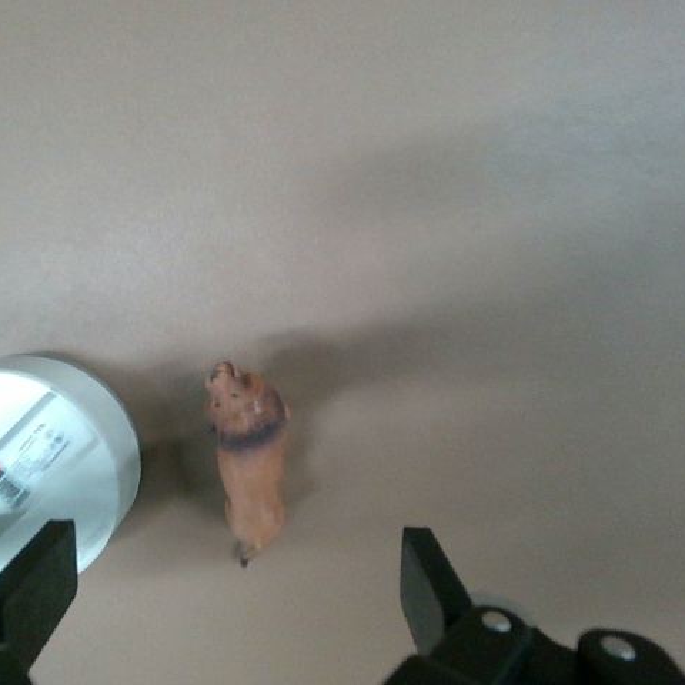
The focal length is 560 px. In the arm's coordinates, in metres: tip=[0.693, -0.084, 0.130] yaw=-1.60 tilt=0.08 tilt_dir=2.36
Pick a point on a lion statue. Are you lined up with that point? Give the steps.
Lion statue: pixel (249, 464)
Where the gripper would land: (259, 470)
Error right in the image ≈ -0.004 m
Error up in the image ≈ 0.004 m
Image right, in the arm's axes = (cos(yaw), sin(yaw)) = (cos(-1.60), sin(-1.60)) = (-0.029, -1.000)
Image up, in the arm's axes = (-sin(yaw), cos(yaw)) = (1.000, -0.029)
Move = error right * image right + error up * image up = -0.004 * (-0.029, -1.000) + 0.004 * (1.000, -0.029) = (0.004, 0.004) m
New position = tip + move = (0.693, -0.084) + (0.004, 0.004) = (0.697, -0.080) m
Distance to move = sqrt(0.004^2 + 0.004^2) = 0.006 m
Lined up (within 0.02 m)? 0.006 < 0.02, so yes
